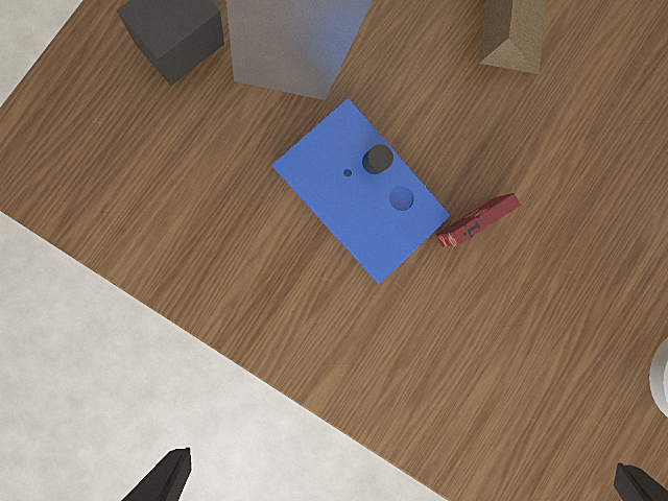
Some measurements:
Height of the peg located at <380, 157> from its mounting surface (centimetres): 2.3
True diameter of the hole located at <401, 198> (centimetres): 2.1
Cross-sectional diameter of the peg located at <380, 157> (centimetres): 2.0
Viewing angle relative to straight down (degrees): 9
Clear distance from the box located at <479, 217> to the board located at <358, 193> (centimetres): 0.4
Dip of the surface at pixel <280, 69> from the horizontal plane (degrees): 90
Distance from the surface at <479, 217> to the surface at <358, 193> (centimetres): 9.8
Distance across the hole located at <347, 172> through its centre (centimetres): 0.7
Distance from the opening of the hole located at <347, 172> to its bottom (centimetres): 0.4
